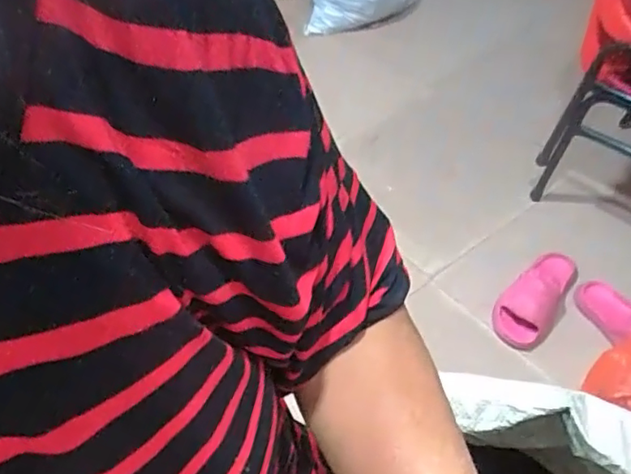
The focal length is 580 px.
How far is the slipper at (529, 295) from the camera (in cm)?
107.1
